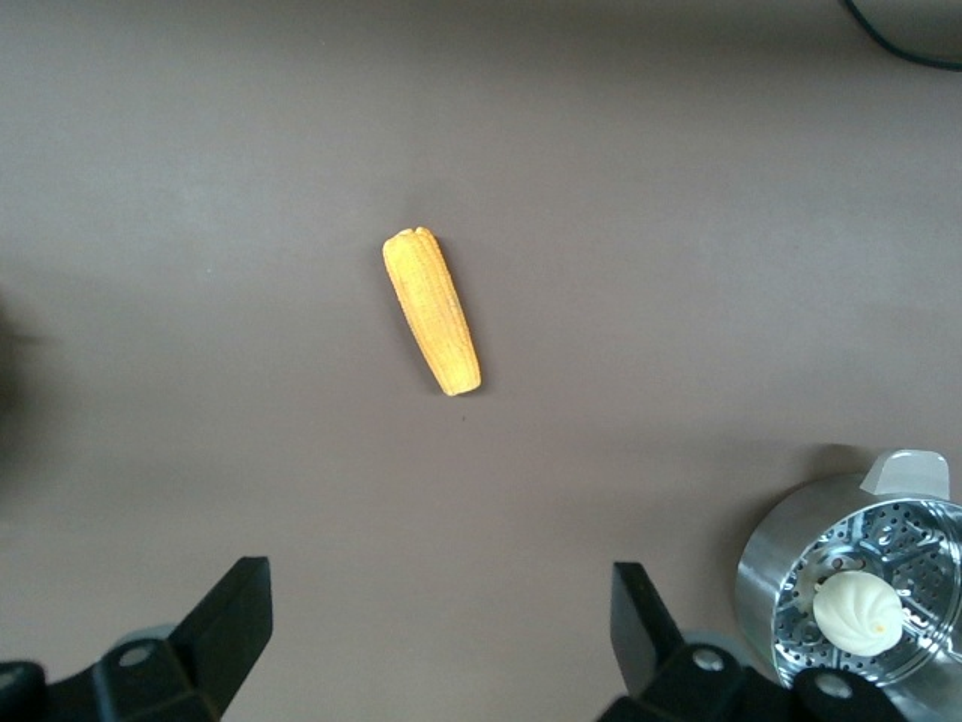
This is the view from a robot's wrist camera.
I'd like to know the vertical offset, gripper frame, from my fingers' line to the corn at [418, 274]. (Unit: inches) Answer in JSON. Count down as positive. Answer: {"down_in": -3.8}
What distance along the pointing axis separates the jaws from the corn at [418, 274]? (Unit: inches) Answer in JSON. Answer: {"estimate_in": 14.1}
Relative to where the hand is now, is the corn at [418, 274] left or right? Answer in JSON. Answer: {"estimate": "left"}
